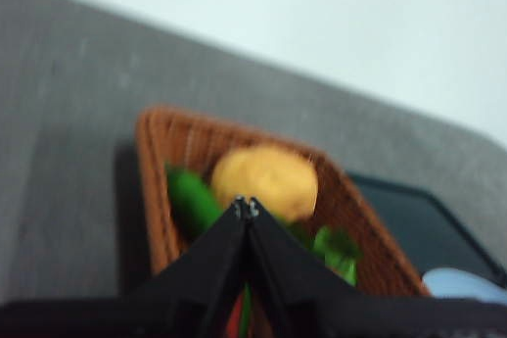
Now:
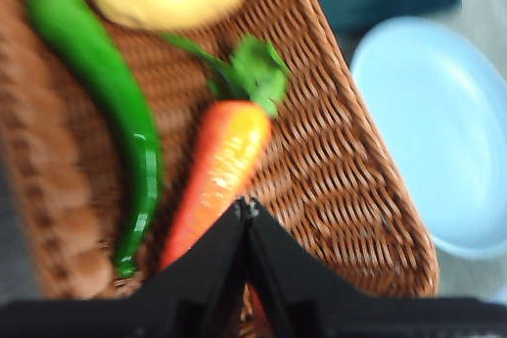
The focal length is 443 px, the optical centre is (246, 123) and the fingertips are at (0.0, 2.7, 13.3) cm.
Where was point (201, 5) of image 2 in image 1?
[286, 197]
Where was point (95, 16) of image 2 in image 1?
[211, 195]
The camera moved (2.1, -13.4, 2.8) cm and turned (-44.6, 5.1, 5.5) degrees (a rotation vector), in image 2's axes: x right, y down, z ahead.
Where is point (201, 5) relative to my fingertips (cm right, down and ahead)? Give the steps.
Match in image 1: (286, 197)
Lens distortion: small
With the camera's turn undone = (286, 197) rotated by (44.6, -5.1, -5.5) degrees = (237, -191)
Shift in y = -191 - 5 = -196 px
Pixels from centre = -191 - 123 = -314 px
Depth = (focal length × move down - pixels from centre × move ahead) / shift = (443 × (-13.4) - (-314) × 2.8) / (-196) = (-5936.2 - (-879.2)) / (-196) = -5057 / (-196) = 25.8 cm
Right of the camera = (x - centre x) × depth / focal length = (201 - 246) × 25.8 / 443 = -2.6 cm
Down from the camera = (y - centre y) × depth / focal length = (5 - 123) × 25.8 / 443 = -6.9 cm
From the fingertips = (right, down, depth) - fingertips = (-2.6, -6.9, 25.8) - (0.0, 2.7, 13.3) = (-2.6, -9.6, 12.5) cm
Would closing now pinch that exact spot? no
